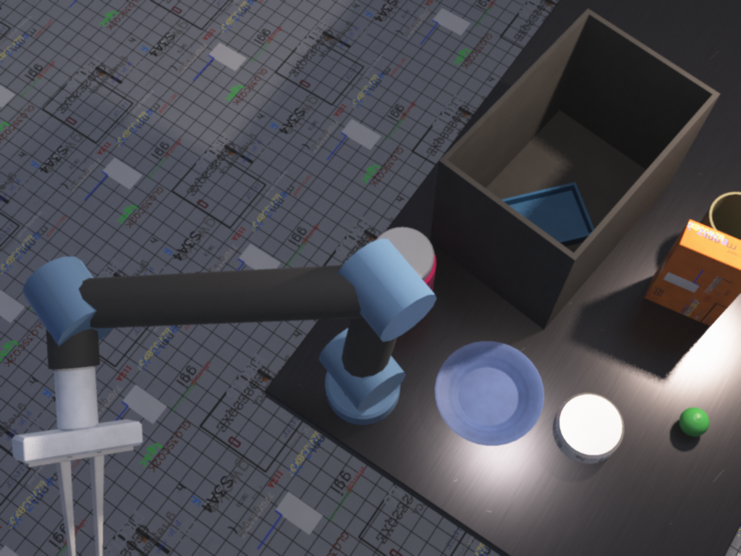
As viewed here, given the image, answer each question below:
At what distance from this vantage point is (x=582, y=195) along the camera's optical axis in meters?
1.38

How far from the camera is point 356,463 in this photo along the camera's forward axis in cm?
192.3

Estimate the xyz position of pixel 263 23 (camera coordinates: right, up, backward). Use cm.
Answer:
(-26.4, 62.4, -236.7)

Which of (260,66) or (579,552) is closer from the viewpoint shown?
(579,552)

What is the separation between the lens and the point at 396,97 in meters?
2.28

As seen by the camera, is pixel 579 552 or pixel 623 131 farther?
pixel 623 131

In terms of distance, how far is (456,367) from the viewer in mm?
1261

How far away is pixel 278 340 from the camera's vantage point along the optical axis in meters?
2.03

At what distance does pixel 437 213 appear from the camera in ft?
4.14

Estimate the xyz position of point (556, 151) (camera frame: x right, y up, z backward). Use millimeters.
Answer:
(270, 184, -1405)

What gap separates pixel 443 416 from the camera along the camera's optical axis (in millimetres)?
1227

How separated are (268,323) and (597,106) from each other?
0.93m

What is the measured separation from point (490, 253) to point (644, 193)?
206mm

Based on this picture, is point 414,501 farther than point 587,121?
Yes

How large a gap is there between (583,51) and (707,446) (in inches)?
21.37

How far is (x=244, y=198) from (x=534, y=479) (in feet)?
3.80

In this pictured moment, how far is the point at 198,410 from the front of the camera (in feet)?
6.46
